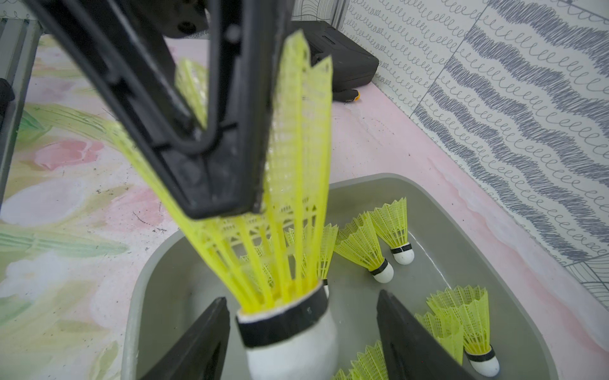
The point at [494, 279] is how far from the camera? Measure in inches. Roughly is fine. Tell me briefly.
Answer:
The estimated depth of the point at [494, 279] from the camera is 10 in.
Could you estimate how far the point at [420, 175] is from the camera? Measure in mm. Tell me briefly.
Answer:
The camera is separated from the point at [420, 175] by 422 mm.
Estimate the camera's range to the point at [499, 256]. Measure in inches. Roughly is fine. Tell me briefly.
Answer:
In this image, the depth of the point at [499, 256] is roughly 14 in.
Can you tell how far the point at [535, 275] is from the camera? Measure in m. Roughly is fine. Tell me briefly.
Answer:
Looking through the camera, the point at [535, 275] is about 0.34 m away.
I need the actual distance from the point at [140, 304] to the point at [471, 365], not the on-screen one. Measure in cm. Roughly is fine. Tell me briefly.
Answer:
The estimated distance from the point at [471, 365] to the point at [140, 304] is 33 cm.
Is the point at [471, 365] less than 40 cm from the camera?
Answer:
Yes.
